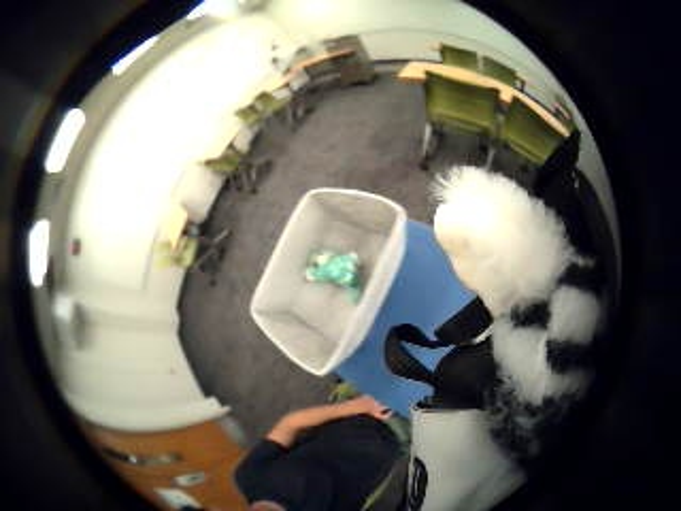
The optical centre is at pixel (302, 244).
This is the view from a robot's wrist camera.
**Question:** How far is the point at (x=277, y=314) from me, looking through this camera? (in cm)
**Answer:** approximately 43.9 centimetres

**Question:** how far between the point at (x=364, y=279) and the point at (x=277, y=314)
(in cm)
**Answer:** approximately 25.8 centimetres

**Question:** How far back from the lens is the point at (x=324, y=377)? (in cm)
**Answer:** approximately 110.9 centimetres

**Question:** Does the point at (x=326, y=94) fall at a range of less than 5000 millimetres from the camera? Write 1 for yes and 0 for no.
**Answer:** 1

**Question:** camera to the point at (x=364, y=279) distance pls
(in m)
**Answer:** approximately 0.422 metres

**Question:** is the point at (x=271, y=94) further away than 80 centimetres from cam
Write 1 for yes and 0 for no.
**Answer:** 1

